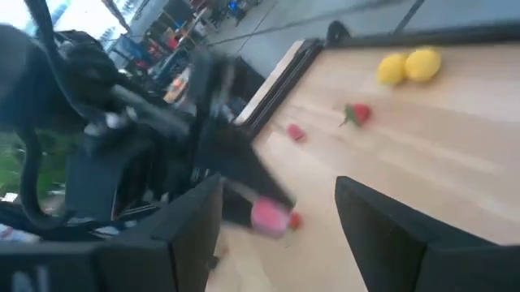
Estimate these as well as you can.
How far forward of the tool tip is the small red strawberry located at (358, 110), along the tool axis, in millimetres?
about 316 millimetres
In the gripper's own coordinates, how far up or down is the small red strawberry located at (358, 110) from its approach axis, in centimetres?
down 3.8 centimetres
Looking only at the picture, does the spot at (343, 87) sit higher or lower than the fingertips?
higher
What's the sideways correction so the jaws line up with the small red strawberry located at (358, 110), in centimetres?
right 14.6 centimetres
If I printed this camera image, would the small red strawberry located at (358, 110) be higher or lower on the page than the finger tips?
higher
